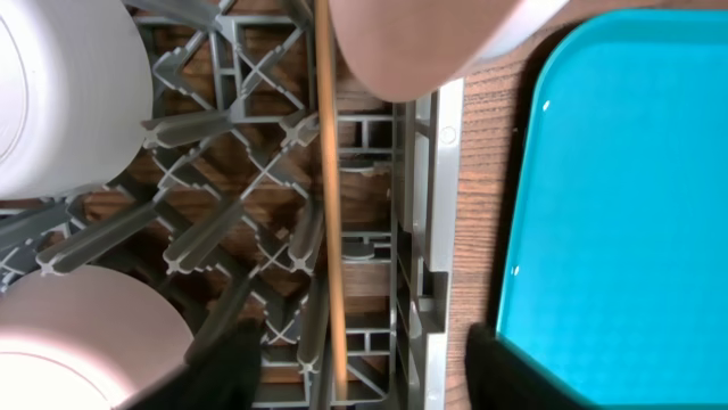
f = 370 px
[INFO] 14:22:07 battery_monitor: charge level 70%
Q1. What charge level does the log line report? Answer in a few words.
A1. 70%

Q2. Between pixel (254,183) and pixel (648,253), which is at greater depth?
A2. Pixel (648,253).

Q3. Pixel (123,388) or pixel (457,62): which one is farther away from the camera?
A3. Pixel (123,388).

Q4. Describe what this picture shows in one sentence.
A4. A grey plastic dish rack holding pale cups or bowls and a thin wooden stick sits on a wood-grain surface beside a bright blue tray, with dark gripper tips at the bottom edge.

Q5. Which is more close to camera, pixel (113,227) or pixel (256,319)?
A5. Pixel (113,227).

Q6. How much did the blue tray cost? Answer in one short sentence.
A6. I can't tell its price from the photo.

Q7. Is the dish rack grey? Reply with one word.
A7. Yes

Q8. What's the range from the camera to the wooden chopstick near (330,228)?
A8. 19.7 cm.

